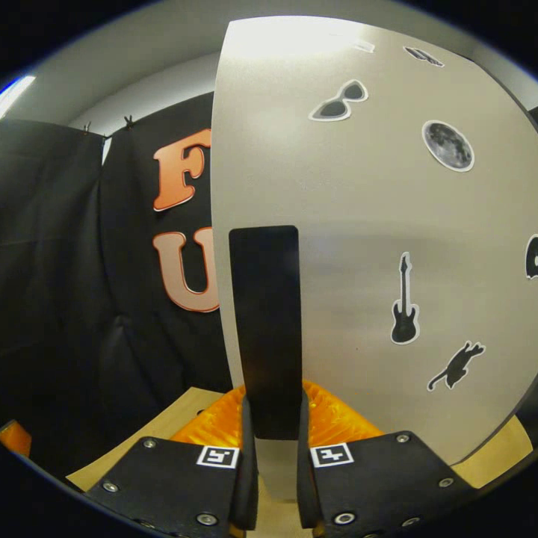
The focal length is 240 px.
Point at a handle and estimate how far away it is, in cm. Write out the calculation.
Pixel: (264, 321)
Edge pixels: (238, 334), (301, 332)
Apparent span = √((301 − 238)² + (334 − 332)²) = 63 px
Actual span ≈ 3.3 cm
Depth = focal length × actual span ÷ apparent span = 240 × 3.3 ÷ 63 = 12.6 cm
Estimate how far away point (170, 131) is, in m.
0.611
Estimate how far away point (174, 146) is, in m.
0.603
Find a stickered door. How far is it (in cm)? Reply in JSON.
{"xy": [427, 216], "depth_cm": 13.5}
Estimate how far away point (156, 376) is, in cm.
69.9
